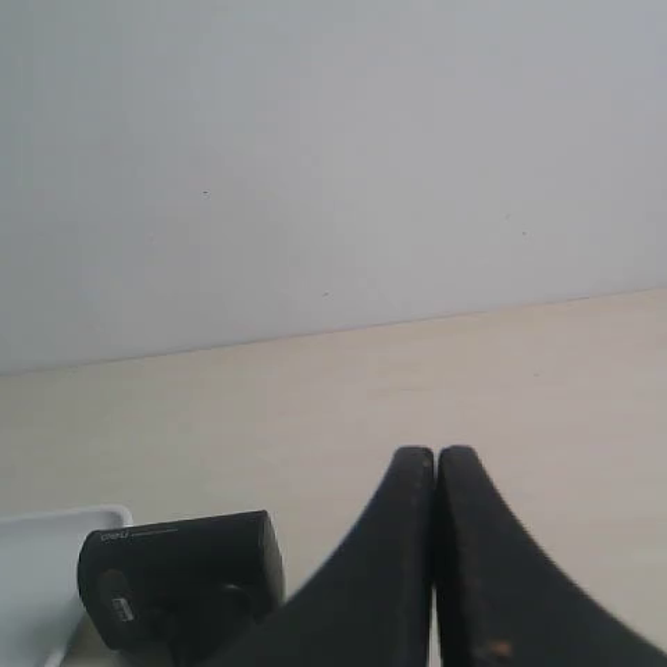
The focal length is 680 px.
In the wrist camera view, aligning the jaws with the tray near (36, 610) takes a move of twenty-three centimetres left and twenty-three centimetres down.
The image puts the tray at a depth of forty centimetres.
